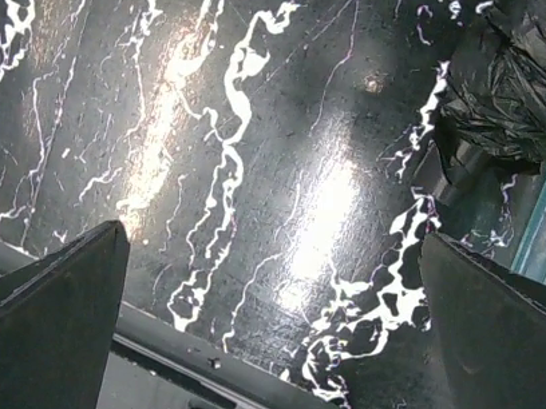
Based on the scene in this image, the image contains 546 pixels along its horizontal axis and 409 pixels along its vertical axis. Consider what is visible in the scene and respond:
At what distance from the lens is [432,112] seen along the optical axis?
315 millimetres

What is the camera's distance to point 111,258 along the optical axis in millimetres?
136

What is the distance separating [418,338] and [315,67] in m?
0.191

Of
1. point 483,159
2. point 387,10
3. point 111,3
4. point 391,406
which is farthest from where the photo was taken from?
point 391,406

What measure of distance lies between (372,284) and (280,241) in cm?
6.8

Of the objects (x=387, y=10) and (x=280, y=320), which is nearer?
(x=387, y=10)

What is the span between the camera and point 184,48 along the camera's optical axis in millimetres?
339

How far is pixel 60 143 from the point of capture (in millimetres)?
376

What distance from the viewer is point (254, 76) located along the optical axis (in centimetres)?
33.3

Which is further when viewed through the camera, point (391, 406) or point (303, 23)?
point (391, 406)

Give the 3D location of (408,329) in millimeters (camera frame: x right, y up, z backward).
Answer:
(90, -83, -354)

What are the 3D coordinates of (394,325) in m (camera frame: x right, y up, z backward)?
(0.081, -0.081, -0.355)

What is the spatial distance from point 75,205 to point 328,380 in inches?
8.75

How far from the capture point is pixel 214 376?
0.403 metres

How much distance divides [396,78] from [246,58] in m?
0.095

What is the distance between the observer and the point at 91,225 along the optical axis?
38.7 cm

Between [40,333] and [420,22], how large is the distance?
27.8cm

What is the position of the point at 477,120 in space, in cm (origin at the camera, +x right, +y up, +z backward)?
(10.6, 4.3, -26.9)

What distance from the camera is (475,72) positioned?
25.8 centimetres

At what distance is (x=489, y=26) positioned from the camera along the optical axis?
0.846 ft

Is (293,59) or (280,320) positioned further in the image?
(280,320)

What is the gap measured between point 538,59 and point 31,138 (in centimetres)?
33.3

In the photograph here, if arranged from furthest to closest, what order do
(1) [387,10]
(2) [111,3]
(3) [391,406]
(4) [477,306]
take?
(3) [391,406] > (2) [111,3] > (1) [387,10] > (4) [477,306]
